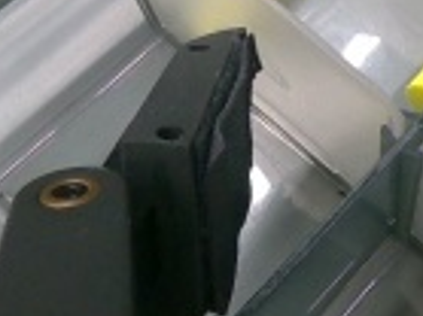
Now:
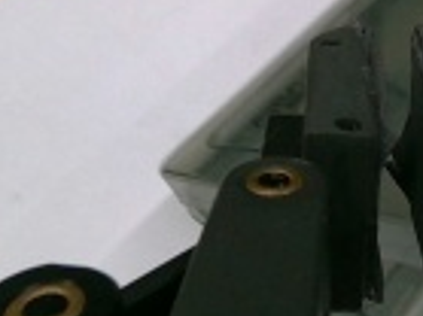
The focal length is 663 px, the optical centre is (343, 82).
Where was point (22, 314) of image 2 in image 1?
on the gripper
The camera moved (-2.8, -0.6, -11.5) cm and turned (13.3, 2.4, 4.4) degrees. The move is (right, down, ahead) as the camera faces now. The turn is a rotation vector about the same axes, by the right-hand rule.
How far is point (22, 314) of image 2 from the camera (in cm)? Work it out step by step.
In image 1: it moves with the camera, so can't triangulate
Depth by eye ≈ 5.9 cm
